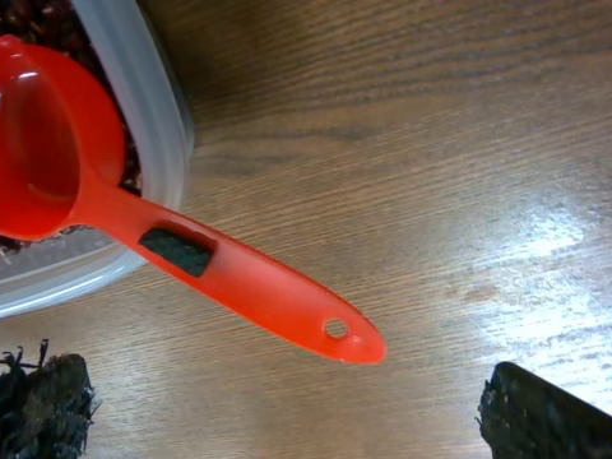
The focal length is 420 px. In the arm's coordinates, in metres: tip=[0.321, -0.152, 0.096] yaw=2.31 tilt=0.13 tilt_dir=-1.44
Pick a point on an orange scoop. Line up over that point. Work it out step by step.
Orange scoop: pixel (22, 128)
Spot straight below the gripper: (300, 327)
Gap right in the image ~ -0.097 m
Gap up in the image ~ 0.049 m
Image right, in the arm's axes = (cos(yaw), sin(yaw)) = (cos(2.31), sin(2.31)) = (-0.674, 0.739)
Image up, in the arm's axes = (-sin(yaw), cos(yaw)) = (-0.739, -0.674)
Move = gap right * image right + gap up * image up = -0.097 * (-0.674, 0.739) + 0.049 * (-0.739, -0.674) = (0.029, -0.105) m
Goal = tip + move = (0.321, -0.152) + (0.029, -0.105) = (0.350, -0.257) m
Distance to move = sqrt(0.029**2 + (-0.105)**2) = 0.109 m
Lined up before moving (within 0.02 m)? 0.109 >= 0.02, so no
